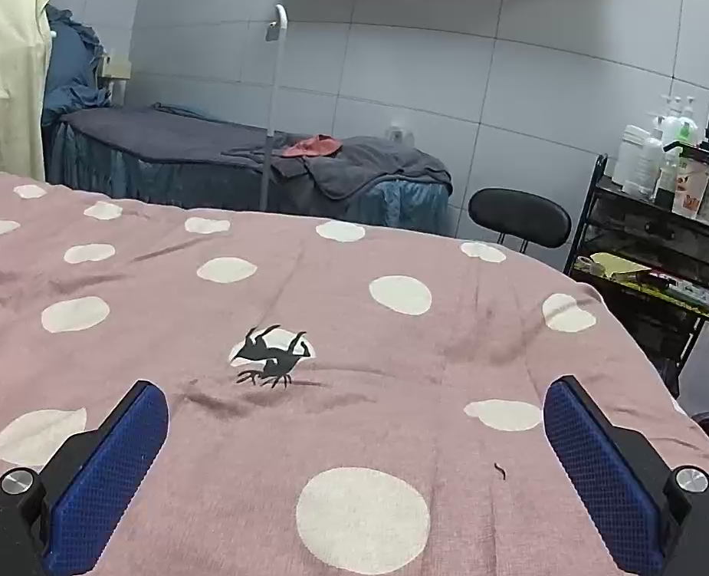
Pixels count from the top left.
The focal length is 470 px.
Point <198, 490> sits 22.5 cm from the camera.
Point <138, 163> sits 135.4 cm from the camera.
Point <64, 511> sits 6.5 cm from the camera.
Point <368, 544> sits 20.6 cm from the camera.
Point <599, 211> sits 90.8 cm from the camera.
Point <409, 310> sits 48.7 cm from the camera.
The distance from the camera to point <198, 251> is 56.9 cm.
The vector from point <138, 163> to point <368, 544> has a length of 143.8 cm.
